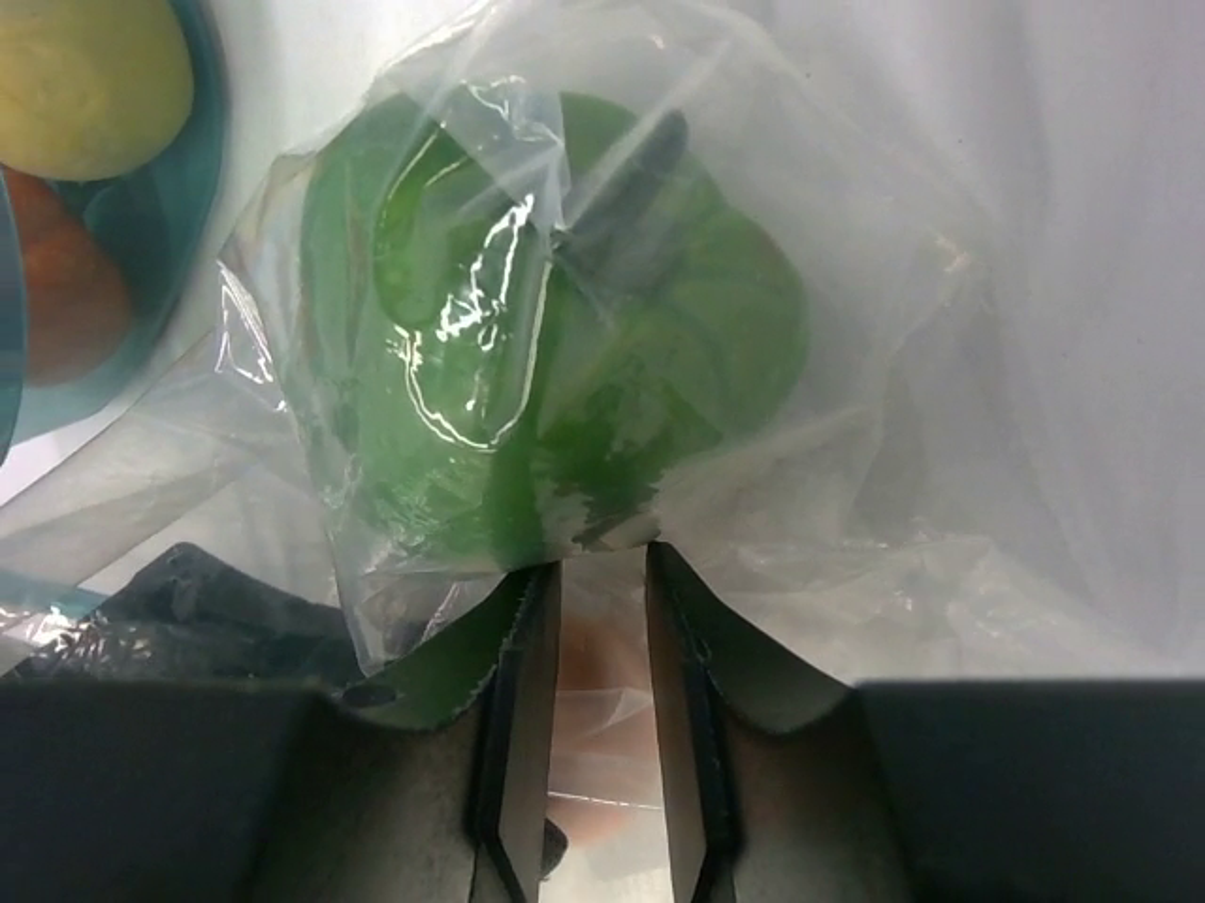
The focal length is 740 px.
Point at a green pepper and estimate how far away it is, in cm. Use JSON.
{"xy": [499, 377], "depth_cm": 10.1}
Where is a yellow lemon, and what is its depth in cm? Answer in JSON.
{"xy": [95, 70], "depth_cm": 17.5}
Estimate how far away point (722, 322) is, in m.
0.117
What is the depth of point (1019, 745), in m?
0.032
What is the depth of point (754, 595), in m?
0.155
